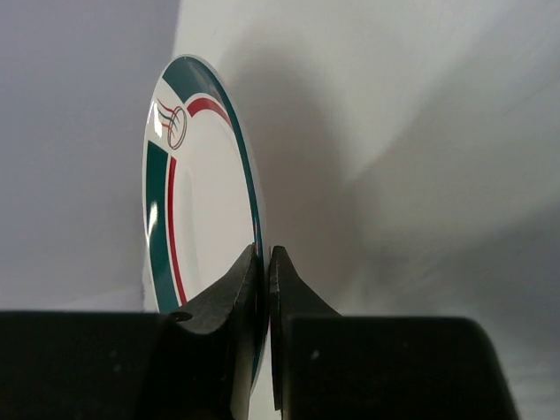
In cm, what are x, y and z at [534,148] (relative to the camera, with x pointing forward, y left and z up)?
(8.9, -6.6, 1.6)

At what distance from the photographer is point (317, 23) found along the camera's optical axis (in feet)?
0.499

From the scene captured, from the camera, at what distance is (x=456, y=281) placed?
0.112m

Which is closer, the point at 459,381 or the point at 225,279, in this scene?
the point at 459,381

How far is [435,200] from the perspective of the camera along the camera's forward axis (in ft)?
0.379

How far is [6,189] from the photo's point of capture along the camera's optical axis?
0.502 metres

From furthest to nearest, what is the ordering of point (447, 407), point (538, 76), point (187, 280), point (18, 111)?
point (18, 111), point (187, 280), point (538, 76), point (447, 407)

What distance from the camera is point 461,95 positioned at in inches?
4.09

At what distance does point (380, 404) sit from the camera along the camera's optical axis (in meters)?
0.029

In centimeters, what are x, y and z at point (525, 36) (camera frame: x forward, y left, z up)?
(8.8, -6.2, 4.4)

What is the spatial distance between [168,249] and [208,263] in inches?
1.61

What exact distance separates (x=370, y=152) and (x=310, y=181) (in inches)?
1.70

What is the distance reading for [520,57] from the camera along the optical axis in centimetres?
8.9

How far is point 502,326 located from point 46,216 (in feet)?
2.239

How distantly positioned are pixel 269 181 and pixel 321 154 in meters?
0.055

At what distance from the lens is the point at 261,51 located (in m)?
0.195

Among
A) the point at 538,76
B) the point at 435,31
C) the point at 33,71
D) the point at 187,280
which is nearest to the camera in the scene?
the point at 538,76

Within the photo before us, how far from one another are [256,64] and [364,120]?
93mm

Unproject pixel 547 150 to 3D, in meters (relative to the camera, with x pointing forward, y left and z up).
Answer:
(0.087, -0.068, 0.015)

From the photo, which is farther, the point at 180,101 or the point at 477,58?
the point at 180,101

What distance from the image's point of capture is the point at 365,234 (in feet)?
0.480

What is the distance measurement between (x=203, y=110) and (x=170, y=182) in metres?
0.084

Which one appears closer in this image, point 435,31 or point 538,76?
point 538,76
